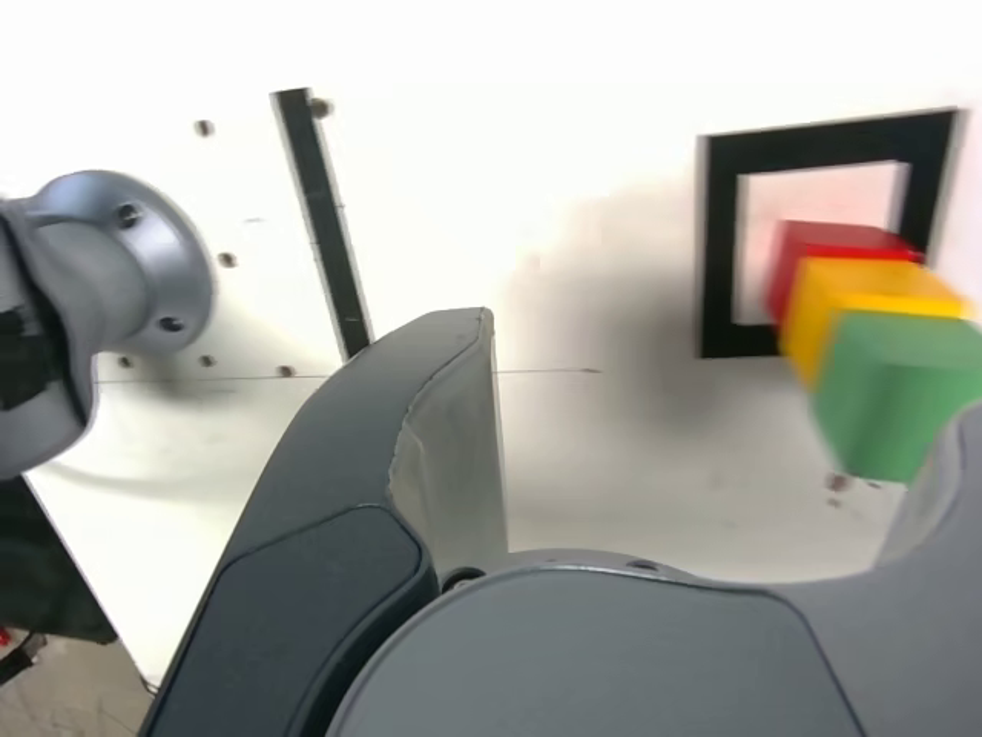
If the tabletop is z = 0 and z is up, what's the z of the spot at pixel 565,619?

It's 244 millimeters up.

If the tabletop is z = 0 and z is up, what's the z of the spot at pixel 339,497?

Its height is 227 millimeters.

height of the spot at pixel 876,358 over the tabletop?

Its height is 114 millimeters.

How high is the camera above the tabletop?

The camera is at 283 millimeters.

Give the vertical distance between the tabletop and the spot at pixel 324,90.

It's 0 millimeters up.

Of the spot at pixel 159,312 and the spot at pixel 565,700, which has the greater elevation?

It's the spot at pixel 565,700.

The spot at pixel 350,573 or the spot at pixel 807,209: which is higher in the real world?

It's the spot at pixel 350,573.

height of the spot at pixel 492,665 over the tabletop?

Its height is 248 millimeters.

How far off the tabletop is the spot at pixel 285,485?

Its height is 226 millimeters.

